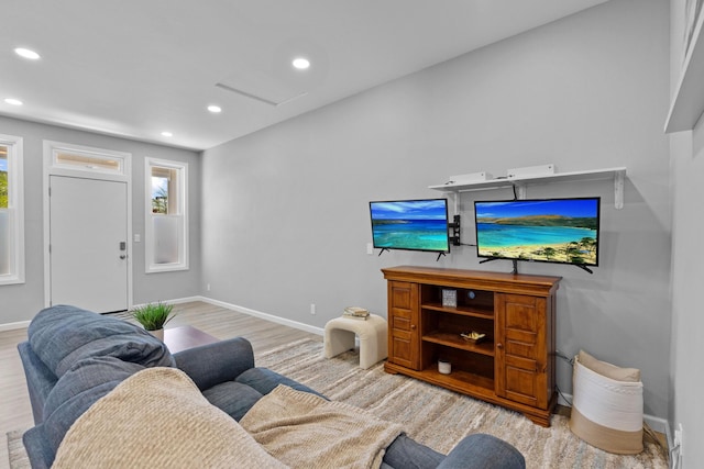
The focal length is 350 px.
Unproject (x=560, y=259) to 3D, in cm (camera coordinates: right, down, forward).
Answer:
(139, 17, 232)

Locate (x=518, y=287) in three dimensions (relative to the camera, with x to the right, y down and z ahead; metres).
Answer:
(1.12, 0.35, 2.34)

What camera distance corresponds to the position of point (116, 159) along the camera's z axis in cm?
536

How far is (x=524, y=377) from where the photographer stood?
233 centimetres

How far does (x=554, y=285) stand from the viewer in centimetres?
237

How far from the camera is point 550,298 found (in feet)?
7.68

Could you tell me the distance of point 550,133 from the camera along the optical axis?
2574 millimetres

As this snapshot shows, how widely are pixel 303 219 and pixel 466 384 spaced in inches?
106

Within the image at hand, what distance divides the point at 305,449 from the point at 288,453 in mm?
57

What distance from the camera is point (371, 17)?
8.25 ft

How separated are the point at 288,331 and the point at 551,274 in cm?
309

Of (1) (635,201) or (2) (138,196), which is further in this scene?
(2) (138,196)

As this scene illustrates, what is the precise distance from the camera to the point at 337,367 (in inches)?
128

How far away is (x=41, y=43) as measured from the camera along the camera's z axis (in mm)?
2766

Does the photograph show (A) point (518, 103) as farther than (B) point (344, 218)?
No

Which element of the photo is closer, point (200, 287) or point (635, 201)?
point (635, 201)

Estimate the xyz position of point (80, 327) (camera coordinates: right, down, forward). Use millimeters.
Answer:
(-1053, 363, 1352)

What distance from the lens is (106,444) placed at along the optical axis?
0.70 meters

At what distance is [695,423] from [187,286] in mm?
6435

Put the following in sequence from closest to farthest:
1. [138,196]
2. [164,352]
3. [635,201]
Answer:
[164,352]
[635,201]
[138,196]

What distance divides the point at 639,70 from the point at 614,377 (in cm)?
196

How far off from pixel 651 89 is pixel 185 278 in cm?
646

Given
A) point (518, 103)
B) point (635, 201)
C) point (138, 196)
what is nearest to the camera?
point (635, 201)
